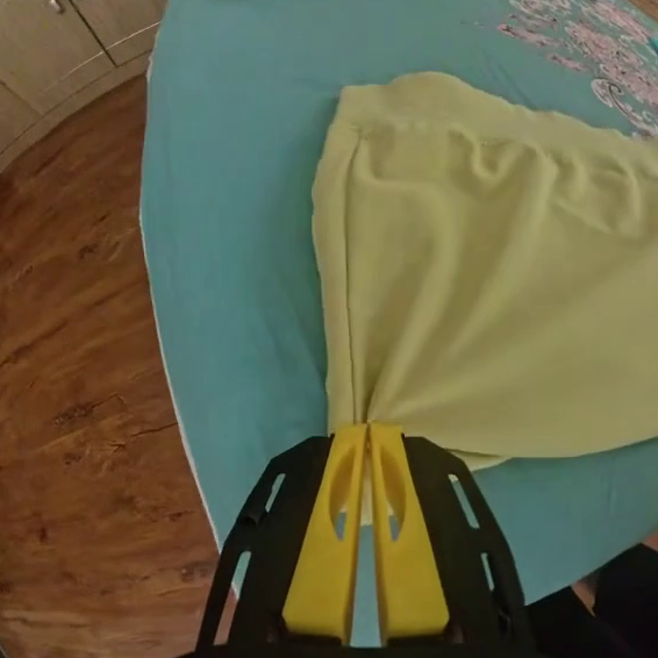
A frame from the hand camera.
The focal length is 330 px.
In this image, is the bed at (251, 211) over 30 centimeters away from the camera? no
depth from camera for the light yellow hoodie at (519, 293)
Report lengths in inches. 7.2 inches
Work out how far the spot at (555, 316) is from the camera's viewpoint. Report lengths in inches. 7.0 inches
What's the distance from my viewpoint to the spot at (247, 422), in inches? 7.4 inches
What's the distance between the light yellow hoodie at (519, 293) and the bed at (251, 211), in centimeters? 17.6 centimeters
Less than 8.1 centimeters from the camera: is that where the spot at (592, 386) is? no
